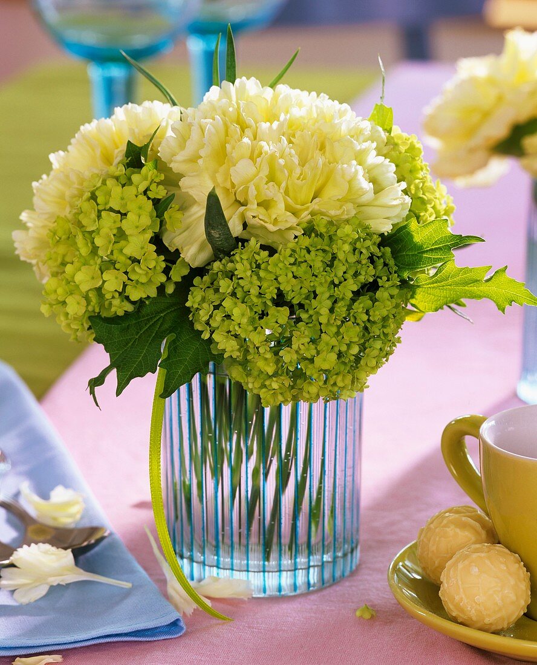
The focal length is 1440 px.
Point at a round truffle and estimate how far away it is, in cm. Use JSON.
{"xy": [485, 587], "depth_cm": 48.2}
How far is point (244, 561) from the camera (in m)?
0.540
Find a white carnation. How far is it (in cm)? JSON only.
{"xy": [276, 165], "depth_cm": 47.7}
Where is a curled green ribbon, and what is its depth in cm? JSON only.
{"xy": [159, 496], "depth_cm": 51.6}
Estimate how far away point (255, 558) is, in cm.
53.9
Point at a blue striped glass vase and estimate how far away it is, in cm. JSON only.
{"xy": [263, 485], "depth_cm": 53.4}
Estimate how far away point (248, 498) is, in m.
0.534
